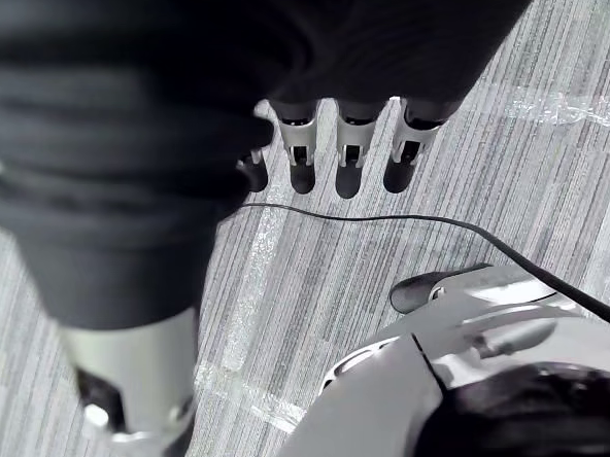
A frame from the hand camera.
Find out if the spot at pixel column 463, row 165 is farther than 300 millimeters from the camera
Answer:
Yep.
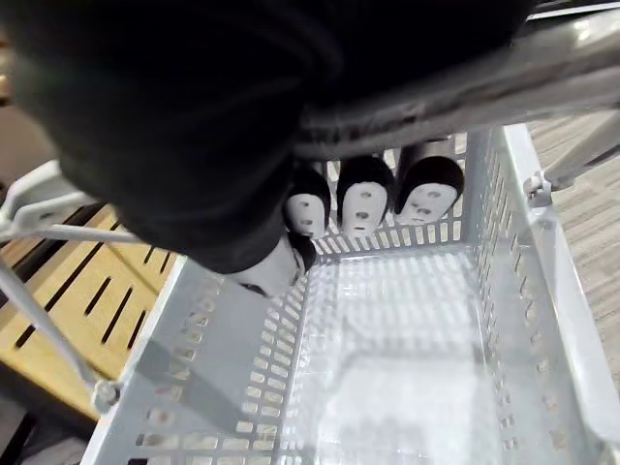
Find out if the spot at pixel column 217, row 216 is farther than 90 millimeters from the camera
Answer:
Nope.
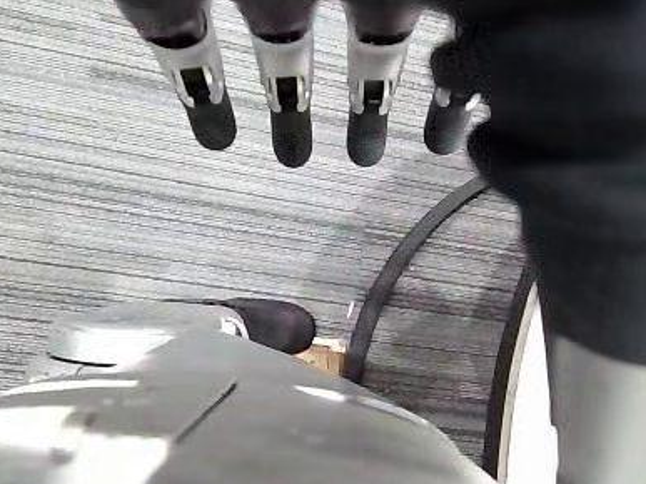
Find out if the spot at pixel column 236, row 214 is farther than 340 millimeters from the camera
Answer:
Yep.
